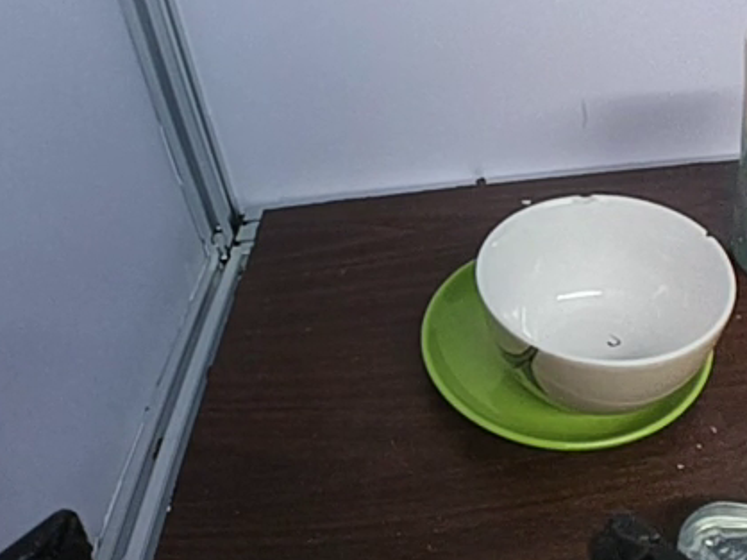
Prompt: Which side edge, left or right, would the bowl @ (608, 292) leave the frame through if it took the shortest horizontal path out?
Response: Right.

Prompt: If the robot shifts sideways to the camera's right, does it go toward or away from the bowl @ (608, 292)?
Response: Toward.

